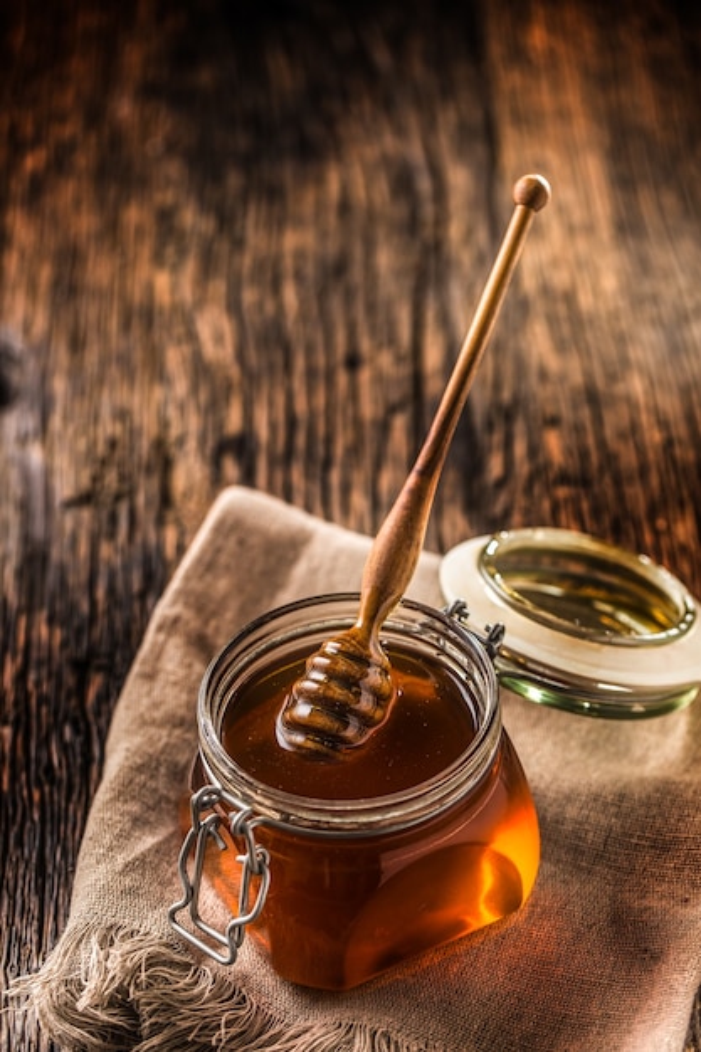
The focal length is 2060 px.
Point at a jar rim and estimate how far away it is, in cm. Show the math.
Location: (368, 807)
Opposite edges: (197, 716), (500, 713)
Size in pixels = sqrt((500 - 197)^2 + (716 - 713)^2) = 303 px
Real size ≈ 8.4 cm
Depth = focal length * real size / size in pixels = 2060 * 8.4 / 303 = 57.1 cm
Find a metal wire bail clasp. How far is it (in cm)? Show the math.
Location: (192, 881)
Opposite edges: (216, 960), (222, 790)
Size in pixels = sqrt((222 - 216)^2 + (960 - 790)^2) = 170 px
Real size ≈ 4.6 cm
Depth = focal length * real size / size in pixels = 2060 * 4.6 / 170 = 55.7 cm
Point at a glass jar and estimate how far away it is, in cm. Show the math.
Location: (358, 807)
Opposite edges: (231, 962), (469, 632)
Size in pixels = sqrt((469 - 231)^2 + (962 - 632)^2) = 407 px
Real size ≈ 11.2 cm
Depth = focal length * real size / size in pixels = 2060 * 11.2 / 407 = 56.7 cm
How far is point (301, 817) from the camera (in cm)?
54.4
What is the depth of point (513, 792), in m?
0.589
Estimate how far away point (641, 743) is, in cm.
64.7
